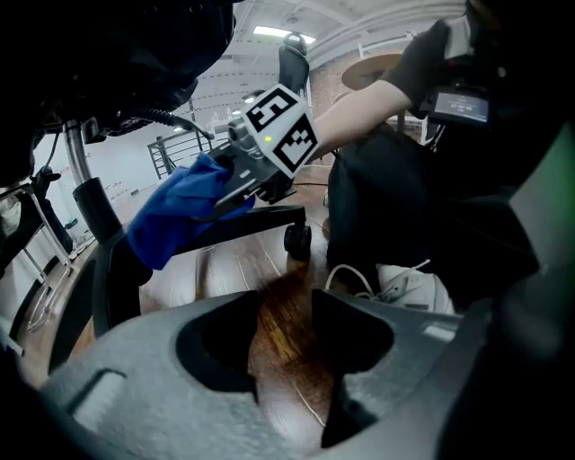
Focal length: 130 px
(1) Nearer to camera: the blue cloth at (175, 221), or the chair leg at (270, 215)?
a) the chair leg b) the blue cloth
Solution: b)
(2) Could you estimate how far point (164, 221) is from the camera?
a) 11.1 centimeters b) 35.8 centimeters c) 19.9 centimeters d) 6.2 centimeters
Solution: a)
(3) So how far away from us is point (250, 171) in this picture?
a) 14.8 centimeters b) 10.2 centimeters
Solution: a)
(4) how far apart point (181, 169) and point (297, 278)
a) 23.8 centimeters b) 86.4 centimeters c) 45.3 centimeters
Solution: a)
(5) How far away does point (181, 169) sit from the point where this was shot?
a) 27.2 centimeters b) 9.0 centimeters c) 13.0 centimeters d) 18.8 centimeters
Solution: c)
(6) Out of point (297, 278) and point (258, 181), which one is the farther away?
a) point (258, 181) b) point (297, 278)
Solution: b)
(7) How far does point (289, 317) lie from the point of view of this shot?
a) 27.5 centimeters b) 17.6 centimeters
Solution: b)
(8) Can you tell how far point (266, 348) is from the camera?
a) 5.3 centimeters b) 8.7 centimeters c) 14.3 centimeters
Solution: c)
